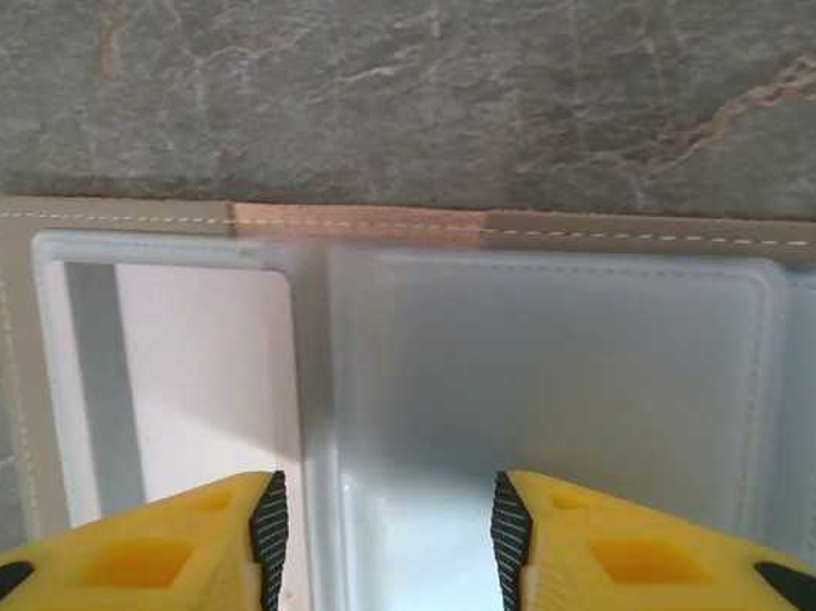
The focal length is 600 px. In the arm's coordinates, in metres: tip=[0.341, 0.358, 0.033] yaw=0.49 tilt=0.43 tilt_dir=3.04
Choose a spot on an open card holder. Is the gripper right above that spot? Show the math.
Open card holder: at (14, 353)
Spot straight below the gripper: (405, 474)
Gap right in the picture: about -0.095 m
Gap up in the picture: about 0.007 m
Picture right, in the arm's axes = (cos(yaw), sin(yaw)) = (cos(0.49), sin(0.49)) = (0.882, 0.471)
Picture up, in the arm's axes = (-sin(yaw), cos(yaw)) = (-0.471, 0.882)
Move = gap right * picture right + gap up * picture up = -0.095 * (0.882, 0.471) + 0.007 * (-0.471, 0.882) = (-0.087, -0.039) m
Goal = tip + move = (0.341, 0.358) + (-0.087, -0.039) = (0.254, 0.319) m
Distance to move = sqrt((-0.087)^2 + (-0.039)^2) = 0.095 m
Lined up (within 0.02 m)? 0.095 >= 0.02, so no
